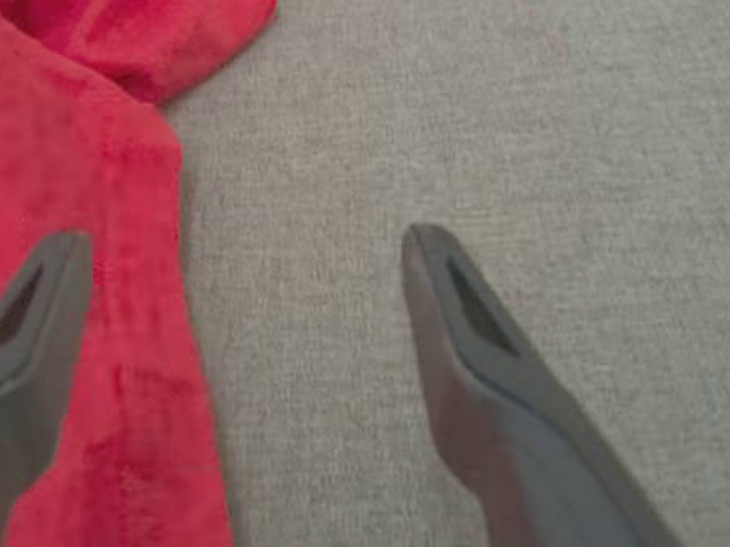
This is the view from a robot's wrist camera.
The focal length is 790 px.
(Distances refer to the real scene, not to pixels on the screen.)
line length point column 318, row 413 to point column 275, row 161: 7 centimetres
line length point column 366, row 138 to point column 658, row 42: 8 centimetres
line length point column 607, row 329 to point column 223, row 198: 9 centimetres
